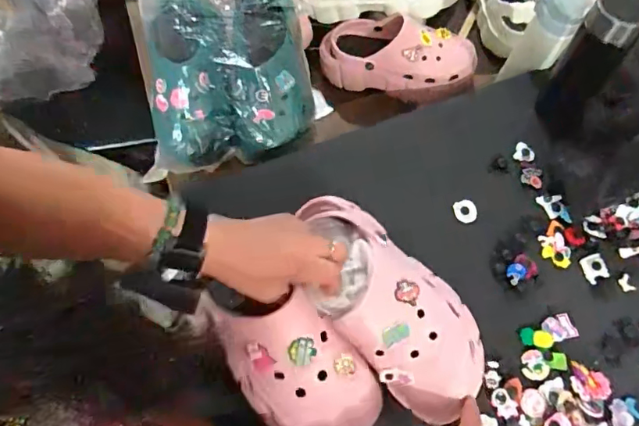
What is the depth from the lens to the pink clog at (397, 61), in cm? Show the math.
Opposite edges: (320, 44), (476, 69)
True span across the view ≈ 26.5 cm
Span in pixels = √((476 − 320)² + (69 − 44)²) = 158 px
Focal length ≈ 500 px
Distance = focal length × true span ÷ span in pixels = 500 × 26.5 ÷ 158 = 83.9 cm
